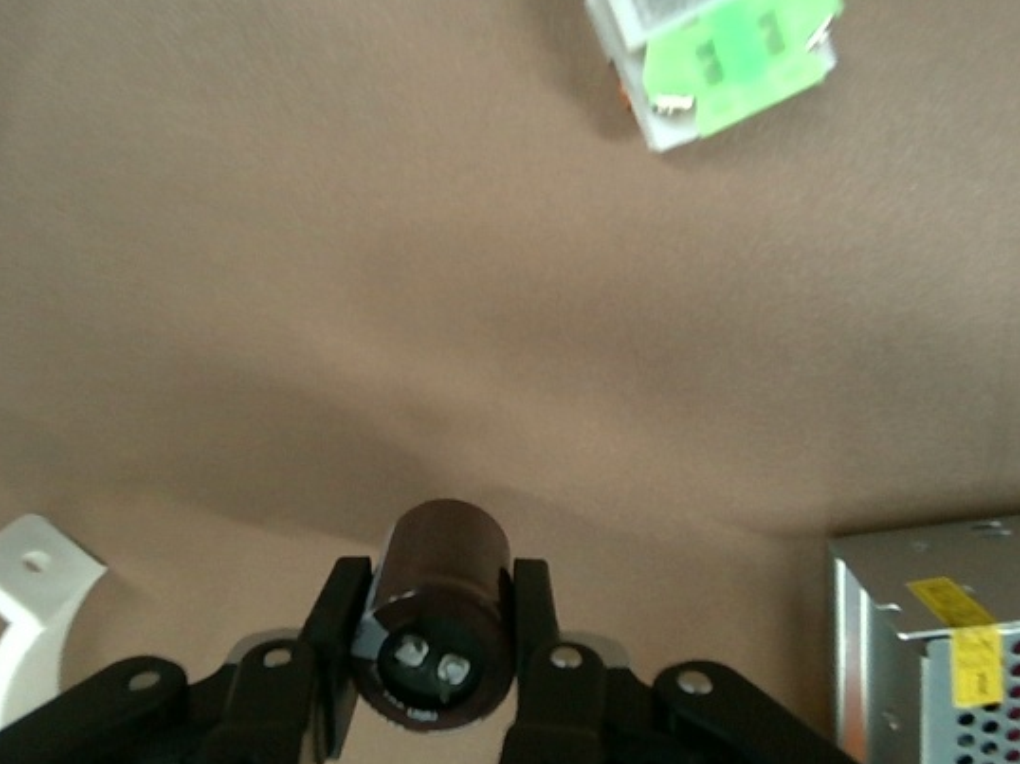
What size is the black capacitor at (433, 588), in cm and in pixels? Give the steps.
True size ≈ 4.7 cm
Opposite edges: (433, 501), (433, 730)
Size in the image = 730 - 501 = 229 px
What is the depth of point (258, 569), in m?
0.199
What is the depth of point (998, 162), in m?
0.163
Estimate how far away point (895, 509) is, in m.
0.190
